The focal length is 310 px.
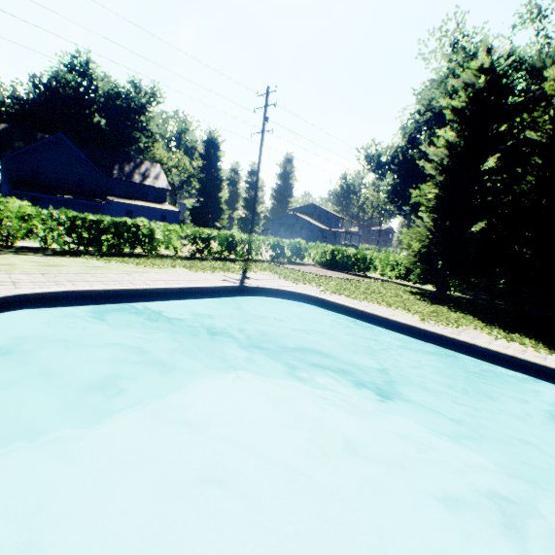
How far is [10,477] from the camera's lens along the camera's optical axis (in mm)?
5763

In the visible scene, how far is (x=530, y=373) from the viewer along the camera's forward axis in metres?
7.12

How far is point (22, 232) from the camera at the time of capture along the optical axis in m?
13.9

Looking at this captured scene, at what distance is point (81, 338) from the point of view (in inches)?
329

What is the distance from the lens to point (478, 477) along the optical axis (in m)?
6.70

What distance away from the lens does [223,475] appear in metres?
6.20

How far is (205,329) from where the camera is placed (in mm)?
11016

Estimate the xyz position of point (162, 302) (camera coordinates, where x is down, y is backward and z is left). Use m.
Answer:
(0.80, -9.73, 3.53)

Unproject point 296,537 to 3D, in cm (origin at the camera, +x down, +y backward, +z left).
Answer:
(425, -496, -33)

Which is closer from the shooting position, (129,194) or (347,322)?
(347,322)

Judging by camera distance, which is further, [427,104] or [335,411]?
[427,104]

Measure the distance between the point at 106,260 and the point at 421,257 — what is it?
15.0m

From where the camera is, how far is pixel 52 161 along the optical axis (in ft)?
139

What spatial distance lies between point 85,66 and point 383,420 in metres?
73.8

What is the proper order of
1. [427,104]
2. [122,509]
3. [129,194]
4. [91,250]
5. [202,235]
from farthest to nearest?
[129,194], [427,104], [202,235], [91,250], [122,509]

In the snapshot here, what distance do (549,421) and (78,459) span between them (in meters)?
10.3

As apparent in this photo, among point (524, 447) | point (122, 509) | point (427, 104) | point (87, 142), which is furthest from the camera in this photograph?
point (87, 142)

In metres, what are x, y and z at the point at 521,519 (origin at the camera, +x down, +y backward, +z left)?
(4.58, -5.65, -4.62)

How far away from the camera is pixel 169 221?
49715mm

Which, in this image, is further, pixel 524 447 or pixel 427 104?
pixel 427 104

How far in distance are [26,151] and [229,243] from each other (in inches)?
1479

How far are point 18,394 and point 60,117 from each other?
63393 mm

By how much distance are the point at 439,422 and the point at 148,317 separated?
900cm
